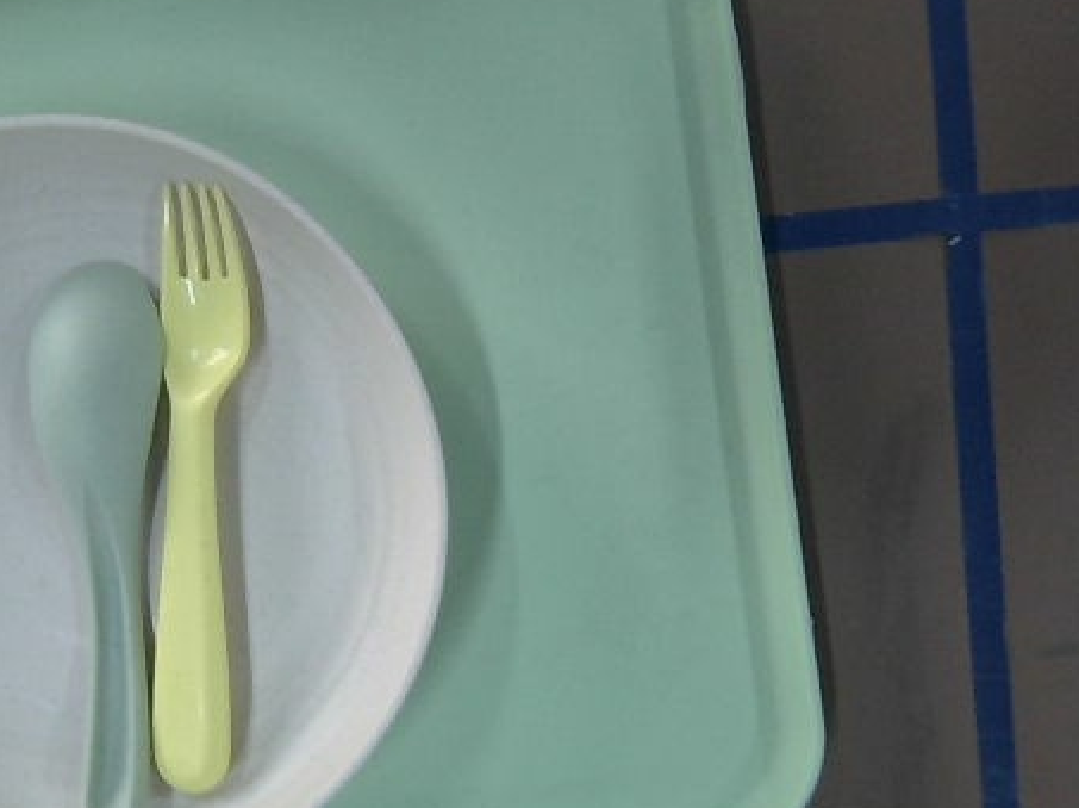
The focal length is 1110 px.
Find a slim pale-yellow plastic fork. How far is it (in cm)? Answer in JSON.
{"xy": [203, 287], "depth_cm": 28.9}
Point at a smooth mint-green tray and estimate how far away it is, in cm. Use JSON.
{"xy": [494, 91], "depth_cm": 29.7}
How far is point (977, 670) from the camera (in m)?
0.297
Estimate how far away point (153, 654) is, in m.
0.306
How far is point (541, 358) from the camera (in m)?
0.298
